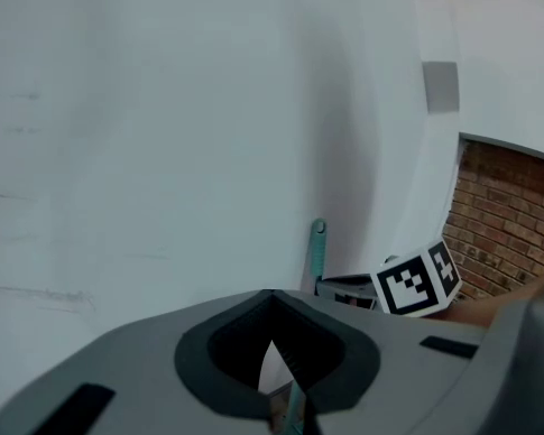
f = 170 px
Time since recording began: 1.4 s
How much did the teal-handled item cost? The photo can't tell.
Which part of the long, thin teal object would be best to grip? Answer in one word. Handle
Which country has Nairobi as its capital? Kenya
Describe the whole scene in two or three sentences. A grey and black gripper fills the bottom of the view, in front of a large, plain pale surface with some dark scuff marks. Near it are a thin teal handle and another gripper-like device carrying black-and-white square markers, with an arm behind it. A brick wall shows at the right edge.
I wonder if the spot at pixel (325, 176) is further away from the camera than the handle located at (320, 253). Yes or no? no
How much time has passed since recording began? 1.4 seconds have passed since recording began.
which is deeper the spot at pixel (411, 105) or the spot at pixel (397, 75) spot at pixel (411, 105)
